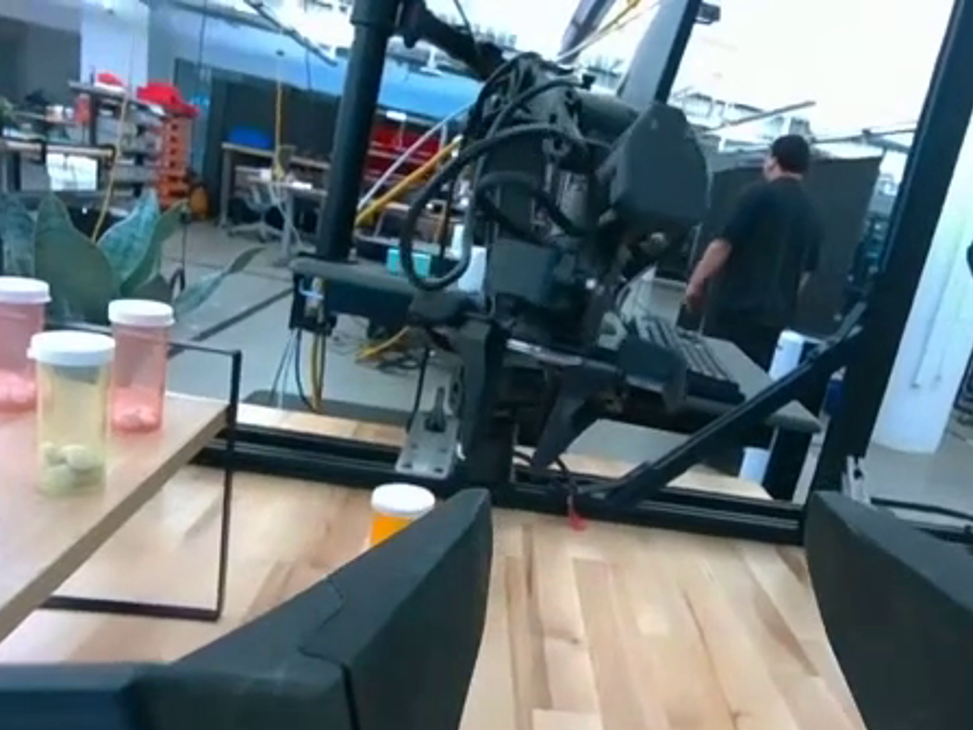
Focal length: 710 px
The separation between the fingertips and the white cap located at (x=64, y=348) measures twenty-seven centimetres.
